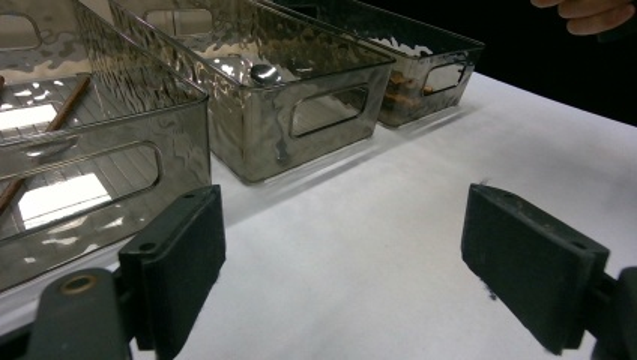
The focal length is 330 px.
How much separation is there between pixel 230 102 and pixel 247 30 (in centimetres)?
27.4

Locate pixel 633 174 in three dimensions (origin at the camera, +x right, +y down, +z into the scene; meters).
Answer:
(0.327, -0.006, 0.337)

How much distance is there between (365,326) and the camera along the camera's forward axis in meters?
0.168

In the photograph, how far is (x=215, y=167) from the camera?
0.255 meters

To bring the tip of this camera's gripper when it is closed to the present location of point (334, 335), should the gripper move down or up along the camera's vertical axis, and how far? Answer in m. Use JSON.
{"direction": "down", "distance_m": 0.070}

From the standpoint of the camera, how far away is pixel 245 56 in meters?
0.455

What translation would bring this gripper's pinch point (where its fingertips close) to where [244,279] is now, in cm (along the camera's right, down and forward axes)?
(-5.1, 4.8, 6.6)

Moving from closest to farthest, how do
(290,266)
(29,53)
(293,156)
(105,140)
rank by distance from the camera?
(105,140)
(290,266)
(293,156)
(29,53)

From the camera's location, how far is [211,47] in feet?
1.416

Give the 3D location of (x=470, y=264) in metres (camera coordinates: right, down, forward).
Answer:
(0.045, 0.025, 0.096)

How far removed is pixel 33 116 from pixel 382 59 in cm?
30.6

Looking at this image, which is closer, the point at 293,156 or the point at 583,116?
the point at 293,156

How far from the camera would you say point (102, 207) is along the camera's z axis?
166 millimetres

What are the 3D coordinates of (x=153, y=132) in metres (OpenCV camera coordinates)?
(-0.083, -0.024, 0.164)

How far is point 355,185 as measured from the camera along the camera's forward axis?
0.856 feet

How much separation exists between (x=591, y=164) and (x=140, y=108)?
447 millimetres

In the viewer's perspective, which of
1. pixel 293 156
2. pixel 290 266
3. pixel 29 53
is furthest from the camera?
pixel 29 53

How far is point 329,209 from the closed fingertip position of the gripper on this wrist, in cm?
12.2

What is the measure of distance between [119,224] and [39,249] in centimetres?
3.5

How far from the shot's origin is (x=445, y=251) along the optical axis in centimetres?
21.7

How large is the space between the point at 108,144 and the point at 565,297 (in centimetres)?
17.6

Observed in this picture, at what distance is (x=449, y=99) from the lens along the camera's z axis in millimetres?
399

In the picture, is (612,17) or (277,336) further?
(612,17)

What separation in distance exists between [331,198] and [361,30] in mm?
355

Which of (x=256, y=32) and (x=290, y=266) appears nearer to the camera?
(x=290, y=266)

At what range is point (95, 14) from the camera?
0.898ft

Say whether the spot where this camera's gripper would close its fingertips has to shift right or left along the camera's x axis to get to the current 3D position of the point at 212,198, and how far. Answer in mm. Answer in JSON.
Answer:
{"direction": "left", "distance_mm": 40}
